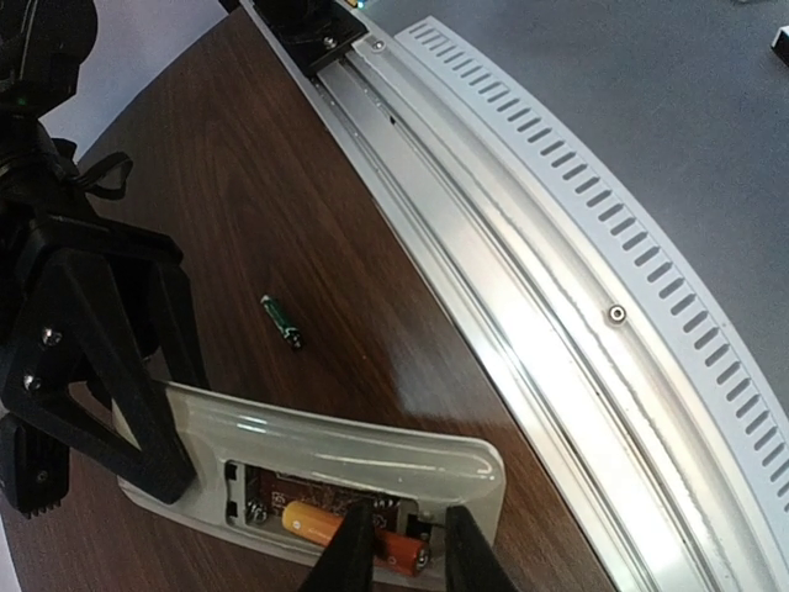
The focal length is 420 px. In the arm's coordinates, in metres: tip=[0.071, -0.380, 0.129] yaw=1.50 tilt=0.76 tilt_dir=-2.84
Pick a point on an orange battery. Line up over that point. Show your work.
Orange battery: at (401, 554)
Where the gripper would land: (417, 518)
Gap right in the picture ~ -0.002 m
Gap up in the picture ~ -0.008 m
Picture right, in the arm's axes = (cos(yaw), sin(yaw)) = (cos(1.50), sin(1.50)) = (0.071, 0.997)
Picture up, in the arm's axes = (-sin(yaw), cos(yaw)) = (-0.997, 0.071)
Move = gap right * picture right + gap up * picture up = -0.002 * (0.071, 0.997) + (-0.008) * (-0.997, 0.071) = (0.008, -0.003) m
Goal = tip + move = (0.071, -0.380) + (0.008, -0.003) = (0.079, -0.383) m
Distance to move = sqrt(0.008**2 + (-0.003)**2) = 0.009 m
Already lined up (within 0.02 m)? 0.009 < 0.02, so yes
